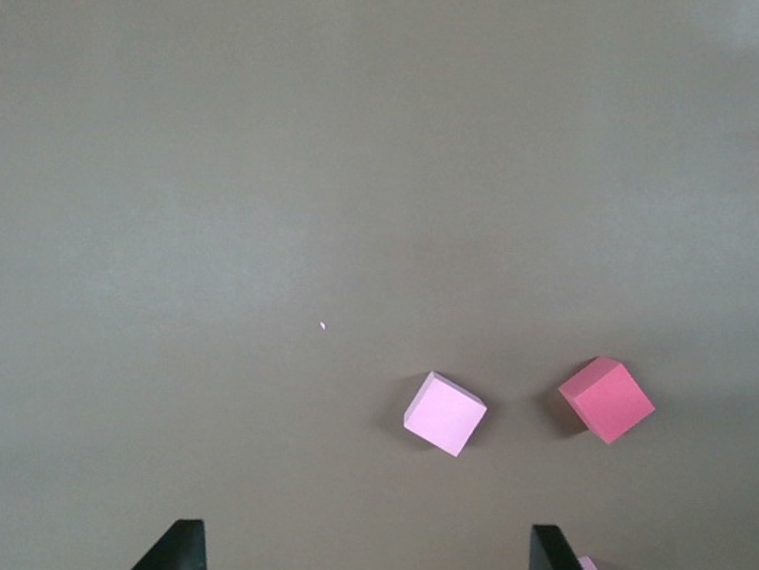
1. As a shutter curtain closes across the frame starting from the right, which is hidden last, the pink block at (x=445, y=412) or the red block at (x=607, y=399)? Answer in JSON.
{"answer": "the pink block"}
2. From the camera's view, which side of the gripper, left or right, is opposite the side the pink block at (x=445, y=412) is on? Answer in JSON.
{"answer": "left"}
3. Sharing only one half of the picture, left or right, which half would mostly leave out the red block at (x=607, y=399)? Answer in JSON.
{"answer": "left"}
